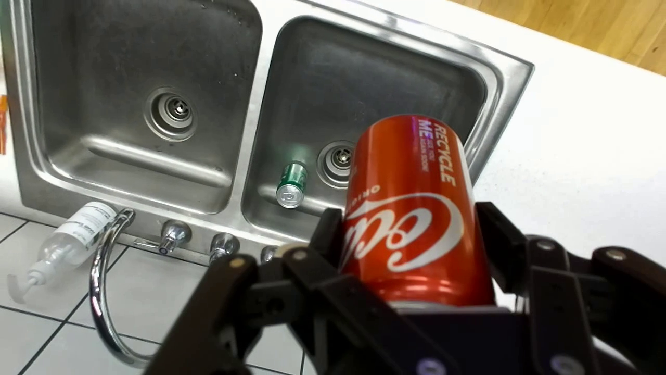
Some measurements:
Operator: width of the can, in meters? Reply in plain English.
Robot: It's about 0.051m across.
